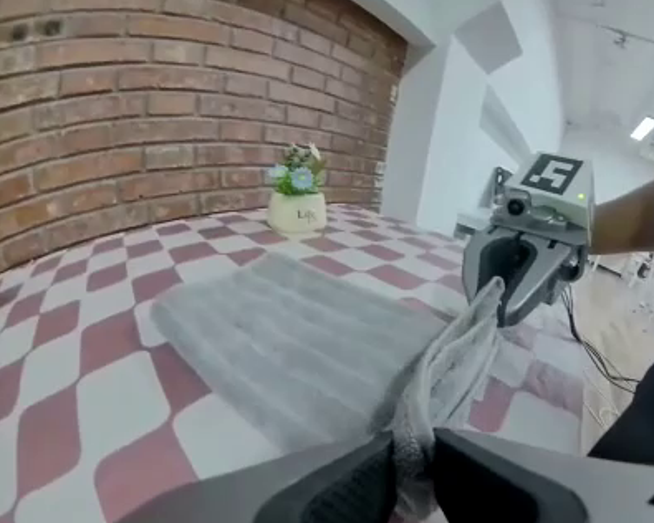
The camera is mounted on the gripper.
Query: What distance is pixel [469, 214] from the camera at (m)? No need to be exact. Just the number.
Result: 1.29
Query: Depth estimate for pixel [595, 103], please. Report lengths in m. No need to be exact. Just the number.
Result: 2.36
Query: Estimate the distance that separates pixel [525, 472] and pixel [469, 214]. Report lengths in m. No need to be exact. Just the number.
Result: 1.50
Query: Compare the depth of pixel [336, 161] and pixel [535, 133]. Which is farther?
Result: pixel [535, 133]
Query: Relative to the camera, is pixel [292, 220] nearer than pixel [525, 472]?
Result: no
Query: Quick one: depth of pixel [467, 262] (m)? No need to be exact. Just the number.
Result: 0.22
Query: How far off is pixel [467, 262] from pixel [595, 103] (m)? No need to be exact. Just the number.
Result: 5.39
